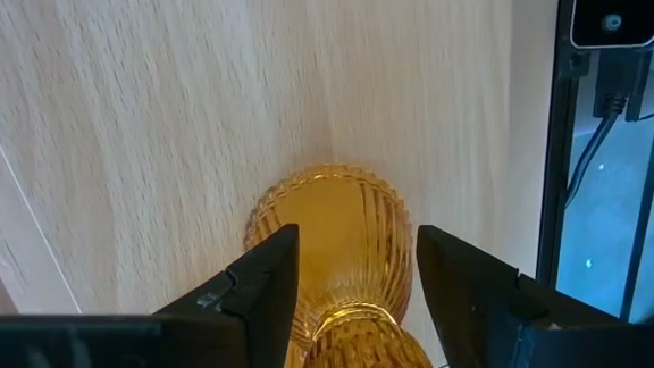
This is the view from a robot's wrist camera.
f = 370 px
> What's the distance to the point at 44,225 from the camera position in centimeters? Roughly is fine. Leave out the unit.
13
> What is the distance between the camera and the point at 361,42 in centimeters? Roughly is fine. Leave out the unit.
14
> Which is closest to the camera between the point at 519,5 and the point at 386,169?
point at 386,169
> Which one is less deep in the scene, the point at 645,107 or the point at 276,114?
point at 276,114
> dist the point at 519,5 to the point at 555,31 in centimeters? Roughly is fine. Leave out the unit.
3
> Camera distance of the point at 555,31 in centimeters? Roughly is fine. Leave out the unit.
22
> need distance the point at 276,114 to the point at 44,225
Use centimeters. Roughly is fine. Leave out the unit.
9
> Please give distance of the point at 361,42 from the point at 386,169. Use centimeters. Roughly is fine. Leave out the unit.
5
